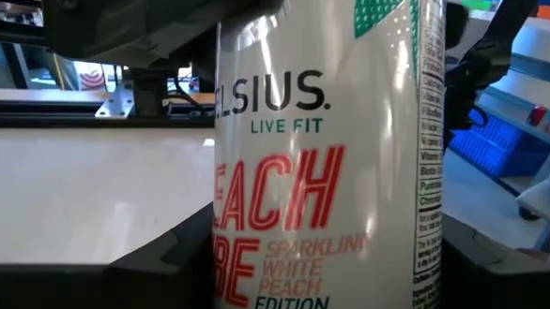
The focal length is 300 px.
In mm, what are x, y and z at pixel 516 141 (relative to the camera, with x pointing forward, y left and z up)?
(2134, -1685, 88)

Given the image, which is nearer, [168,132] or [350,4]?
[350,4]

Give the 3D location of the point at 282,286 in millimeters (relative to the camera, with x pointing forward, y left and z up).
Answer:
(59, -1, -26)

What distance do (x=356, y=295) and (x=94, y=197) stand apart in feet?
1.206

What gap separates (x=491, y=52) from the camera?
559 millimetres

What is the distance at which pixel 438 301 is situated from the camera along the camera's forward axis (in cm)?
6.4

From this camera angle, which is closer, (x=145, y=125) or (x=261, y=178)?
(x=261, y=178)

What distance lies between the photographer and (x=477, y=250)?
63 mm

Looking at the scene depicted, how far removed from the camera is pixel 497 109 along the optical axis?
2324 mm

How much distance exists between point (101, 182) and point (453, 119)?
664 mm

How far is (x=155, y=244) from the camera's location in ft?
0.229

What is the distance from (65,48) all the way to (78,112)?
0.491 m

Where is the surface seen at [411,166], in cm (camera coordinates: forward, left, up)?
(6.0, -2.7, -0.2)

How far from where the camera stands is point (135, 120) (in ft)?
1.604

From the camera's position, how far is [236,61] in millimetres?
64

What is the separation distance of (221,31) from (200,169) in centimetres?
36.5

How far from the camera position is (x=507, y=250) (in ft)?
0.206

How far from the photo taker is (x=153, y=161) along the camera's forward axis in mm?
421

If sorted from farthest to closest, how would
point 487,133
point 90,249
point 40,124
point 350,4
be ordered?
1. point 487,133
2. point 40,124
3. point 90,249
4. point 350,4

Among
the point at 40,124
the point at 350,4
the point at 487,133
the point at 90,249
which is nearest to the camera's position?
the point at 350,4

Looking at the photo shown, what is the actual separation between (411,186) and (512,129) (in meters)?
2.691

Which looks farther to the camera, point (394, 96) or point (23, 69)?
point (23, 69)

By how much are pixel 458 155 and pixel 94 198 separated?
2.781m
